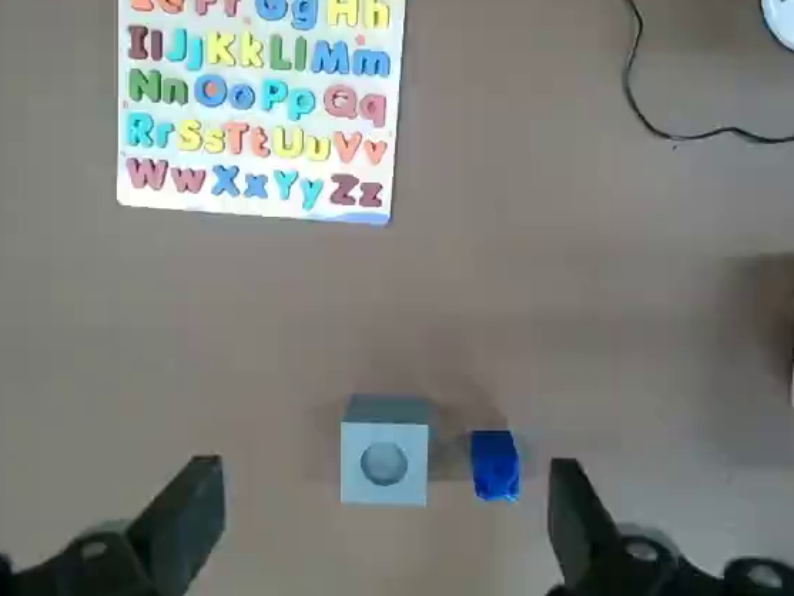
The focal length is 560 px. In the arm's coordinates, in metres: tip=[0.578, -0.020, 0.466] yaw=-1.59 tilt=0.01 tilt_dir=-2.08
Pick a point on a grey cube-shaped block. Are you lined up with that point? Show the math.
Grey cube-shaped block: pixel (382, 428)
Where the gripper would land: (414, 277)
Gap right in the image ~ -0.031 m
Gap up in the image ~ -0.148 m
Image right, in the arm's axes = (cos(yaw), sin(yaw)) = (cos(-1.59), sin(-1.59)) = (-0.019, -1.000)
Image up, in the arm's axes = (-sin(yaw), cos(yaw)) = (1.000, -0.019)
Move = gap right * image right + gap up * image up = -0.031 * (-0.019, -1.000) + (-0.148) * (1.000, -0.019) = (-0.147, 0.034) m
Target = tip + move = (0.578, -0.020) + (-0.147, 0.034) = (0.431, 0.014) m
Distance to move = sqrt((-0.147)**2 + 0.034**2) = 0.151 m
Lined up (within 0.02 m)? 0.151 >= 0.02, so no
